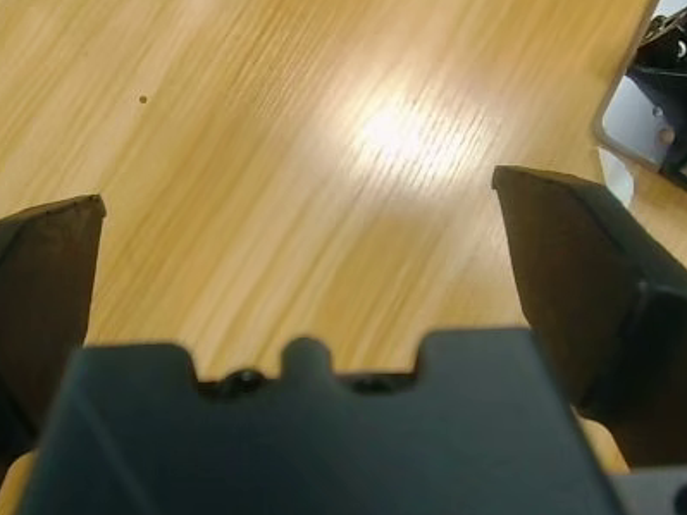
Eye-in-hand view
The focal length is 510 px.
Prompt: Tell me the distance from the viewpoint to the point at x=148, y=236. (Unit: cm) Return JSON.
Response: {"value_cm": 25.5}

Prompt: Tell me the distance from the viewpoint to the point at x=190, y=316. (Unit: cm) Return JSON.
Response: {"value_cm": 25.7}

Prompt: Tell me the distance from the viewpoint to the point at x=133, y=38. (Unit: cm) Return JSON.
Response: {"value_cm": 25.5}

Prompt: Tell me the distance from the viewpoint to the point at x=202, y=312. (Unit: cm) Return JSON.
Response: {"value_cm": 25.9}

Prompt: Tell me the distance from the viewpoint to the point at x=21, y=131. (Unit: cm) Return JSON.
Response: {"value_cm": 24.4}

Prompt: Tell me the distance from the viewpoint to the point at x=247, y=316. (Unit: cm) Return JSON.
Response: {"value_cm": 26.3}

